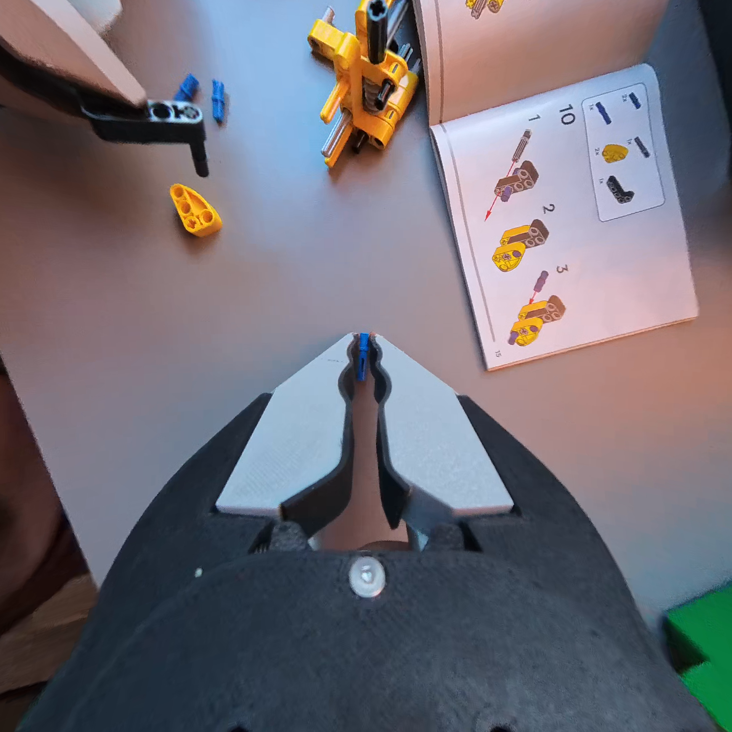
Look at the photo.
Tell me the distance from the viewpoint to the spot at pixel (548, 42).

13.0 cm

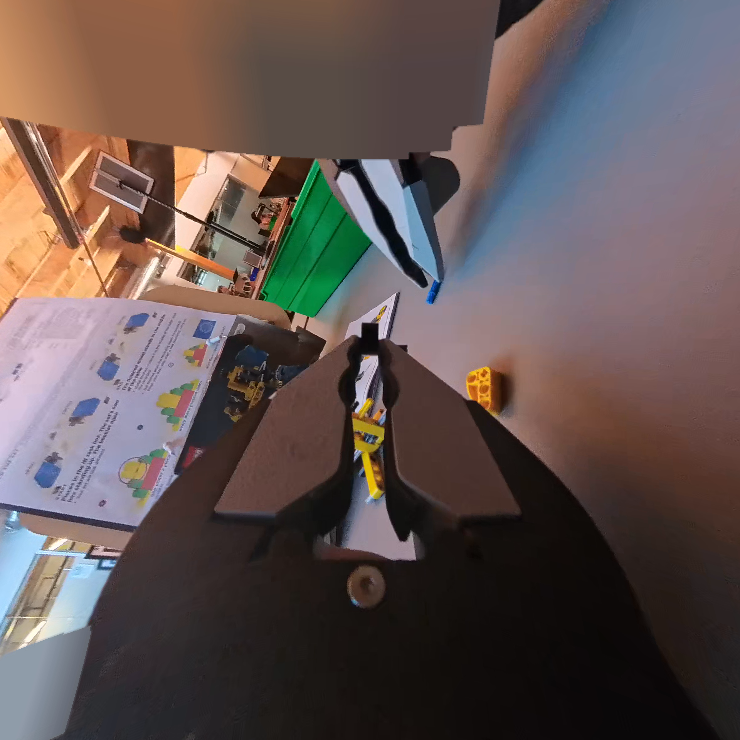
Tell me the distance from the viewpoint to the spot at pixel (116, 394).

39.7 cm

